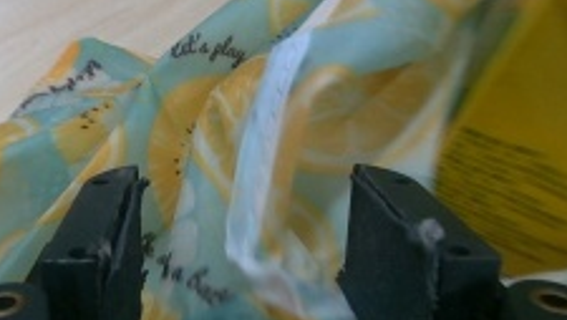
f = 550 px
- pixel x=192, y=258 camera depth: 12 centimeters.
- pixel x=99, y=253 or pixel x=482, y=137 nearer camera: Pixel x=99, y=253.
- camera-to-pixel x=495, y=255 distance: 7 centimeters.
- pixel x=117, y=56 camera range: 21 centimeters.
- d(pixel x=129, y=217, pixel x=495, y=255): 5 centimeters.
